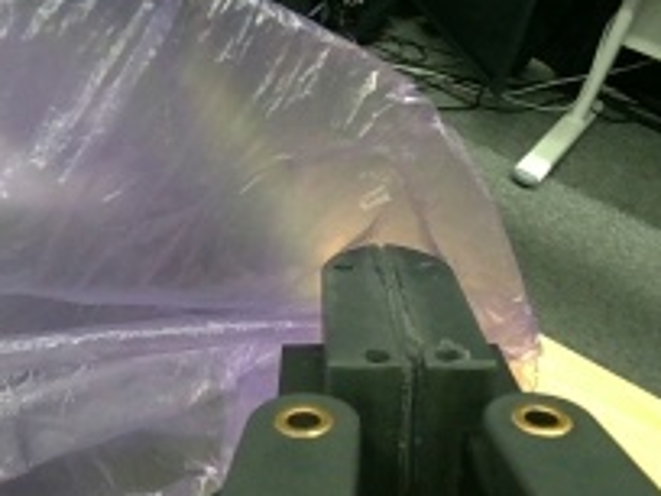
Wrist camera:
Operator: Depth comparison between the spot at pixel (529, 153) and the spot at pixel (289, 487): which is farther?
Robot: spot at pixel (529, 153)
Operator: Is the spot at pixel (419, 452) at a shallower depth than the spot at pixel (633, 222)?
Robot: yes
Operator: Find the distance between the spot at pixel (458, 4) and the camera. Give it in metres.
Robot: 1.80
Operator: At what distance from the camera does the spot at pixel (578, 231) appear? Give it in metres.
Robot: 1.56
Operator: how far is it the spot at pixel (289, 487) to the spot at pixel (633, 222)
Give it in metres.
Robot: 1.71
